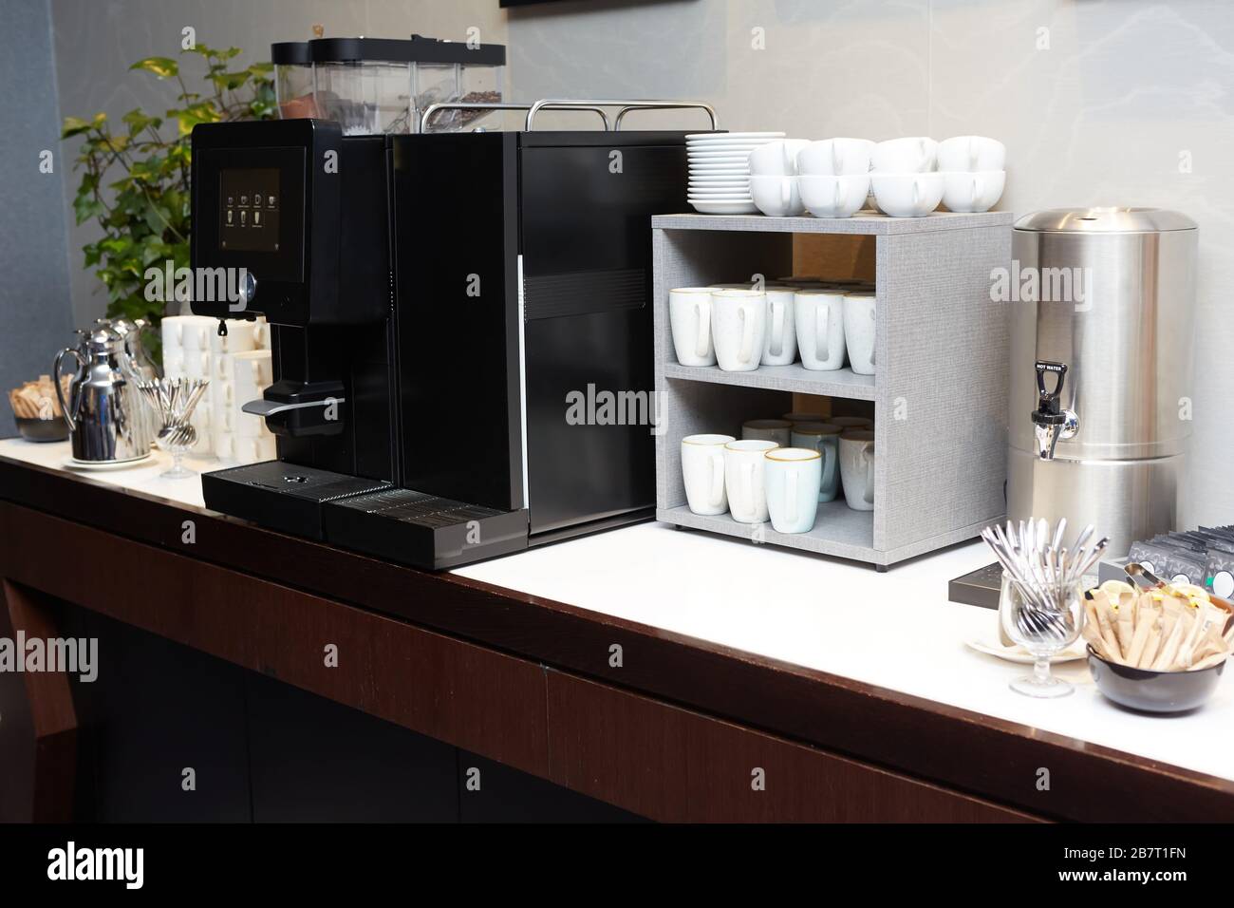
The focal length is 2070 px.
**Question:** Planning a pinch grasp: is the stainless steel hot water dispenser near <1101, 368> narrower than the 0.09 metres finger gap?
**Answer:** No.

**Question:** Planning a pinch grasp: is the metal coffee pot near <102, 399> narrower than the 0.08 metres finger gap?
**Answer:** No.

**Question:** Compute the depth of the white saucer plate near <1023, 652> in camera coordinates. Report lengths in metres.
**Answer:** 2.22 metres.

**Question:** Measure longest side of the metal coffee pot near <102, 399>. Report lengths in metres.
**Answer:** 0.21 metres.

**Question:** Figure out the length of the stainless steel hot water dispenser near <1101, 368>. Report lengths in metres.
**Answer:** 0.41 metres.

